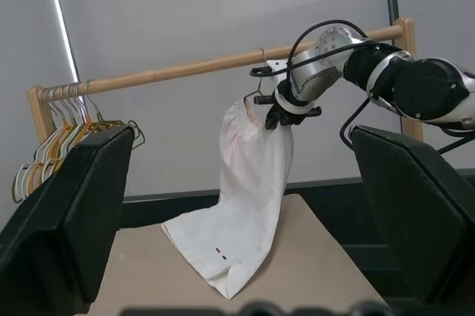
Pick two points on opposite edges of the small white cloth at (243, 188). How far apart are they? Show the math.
Actual span ≈ 27.1 cm
Opposite edges: (196, 270), (280, 125)
Span in pixels = √((280 - 196)² + (270 - 125)²) = 168 px
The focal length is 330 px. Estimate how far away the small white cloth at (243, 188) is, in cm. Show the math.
Distance = focal length × actual span / span in pixels = 330 × 27.1 / 168 = 53.2 cm
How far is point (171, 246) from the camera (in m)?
0.574
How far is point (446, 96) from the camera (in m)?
0.302
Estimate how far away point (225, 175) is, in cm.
66.4
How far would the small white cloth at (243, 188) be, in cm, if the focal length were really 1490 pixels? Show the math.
Distance = focal length × actual span / span in pixels = 1490 × 27.1 / 168 = 240.4 cm
